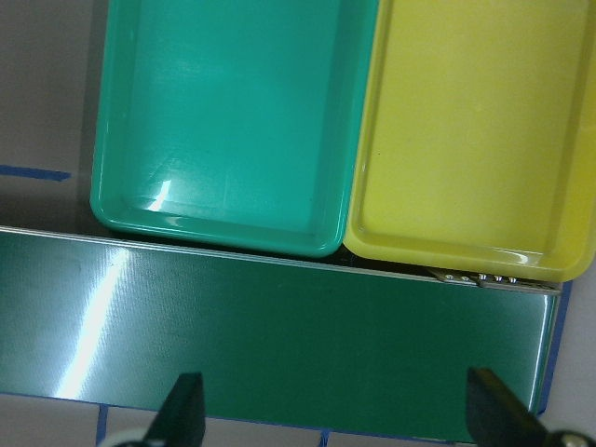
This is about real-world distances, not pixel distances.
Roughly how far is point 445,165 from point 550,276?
15.4 cm

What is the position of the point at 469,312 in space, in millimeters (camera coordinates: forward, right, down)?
(401, 157, 82)

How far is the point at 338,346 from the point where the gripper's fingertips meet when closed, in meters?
0.249

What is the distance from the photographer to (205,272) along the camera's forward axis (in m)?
0.393

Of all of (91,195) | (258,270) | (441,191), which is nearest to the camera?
(258,270)

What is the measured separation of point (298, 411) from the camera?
1.339 feet

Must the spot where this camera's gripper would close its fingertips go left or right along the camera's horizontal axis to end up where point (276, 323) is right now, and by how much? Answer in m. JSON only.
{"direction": "left", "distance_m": 0.034}

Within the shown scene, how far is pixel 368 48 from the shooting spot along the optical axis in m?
0.411

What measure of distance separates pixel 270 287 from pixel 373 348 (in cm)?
11.2

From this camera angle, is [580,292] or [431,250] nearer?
[431,250]

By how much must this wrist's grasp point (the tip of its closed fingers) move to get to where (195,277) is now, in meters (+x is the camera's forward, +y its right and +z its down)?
(0.233, -0.107, -0.009)

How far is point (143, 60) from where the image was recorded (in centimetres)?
43.4

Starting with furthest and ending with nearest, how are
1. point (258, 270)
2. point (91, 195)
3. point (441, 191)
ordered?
point (441, 191) > point (91, 195) > point (258, 270)

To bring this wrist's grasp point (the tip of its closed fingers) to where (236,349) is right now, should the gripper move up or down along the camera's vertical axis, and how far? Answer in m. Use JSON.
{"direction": "down", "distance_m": 0.059}

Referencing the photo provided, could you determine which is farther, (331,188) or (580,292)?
(580,292)

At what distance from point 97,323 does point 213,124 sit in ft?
0.725

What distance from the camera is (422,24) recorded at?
437 millimetres

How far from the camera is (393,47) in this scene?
439 millimetres

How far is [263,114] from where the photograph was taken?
0.441 metres

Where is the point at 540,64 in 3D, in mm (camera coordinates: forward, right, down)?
(443, 247, -163)

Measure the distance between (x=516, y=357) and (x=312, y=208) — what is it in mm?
242

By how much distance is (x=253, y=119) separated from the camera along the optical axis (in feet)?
1.450

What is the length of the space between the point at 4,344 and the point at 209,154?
10.25 inches

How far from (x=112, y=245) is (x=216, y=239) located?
0.311 feet

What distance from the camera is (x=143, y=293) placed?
0.394 m

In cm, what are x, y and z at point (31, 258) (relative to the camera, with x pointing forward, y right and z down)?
(38.7, -24.1, 3.1)

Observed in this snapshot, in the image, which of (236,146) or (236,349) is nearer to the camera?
(236,349)
